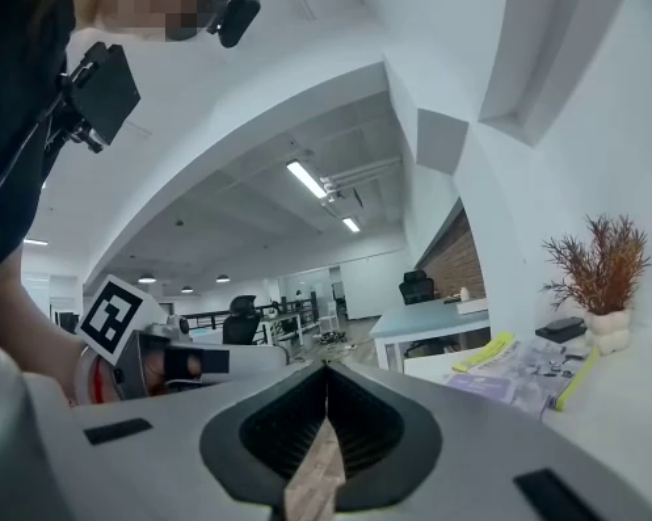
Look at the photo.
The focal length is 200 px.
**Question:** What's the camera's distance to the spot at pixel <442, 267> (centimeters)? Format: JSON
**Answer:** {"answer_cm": 256.9}

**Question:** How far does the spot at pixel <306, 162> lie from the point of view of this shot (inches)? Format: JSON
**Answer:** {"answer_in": 121.2}

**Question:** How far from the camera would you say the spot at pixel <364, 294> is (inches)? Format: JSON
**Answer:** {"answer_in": 184.9}

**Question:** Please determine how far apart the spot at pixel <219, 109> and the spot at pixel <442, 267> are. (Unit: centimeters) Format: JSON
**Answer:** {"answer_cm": 312.7}

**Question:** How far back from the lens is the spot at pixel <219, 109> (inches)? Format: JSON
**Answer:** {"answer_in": 51.3}

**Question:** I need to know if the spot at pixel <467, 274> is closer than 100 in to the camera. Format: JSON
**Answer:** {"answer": true}

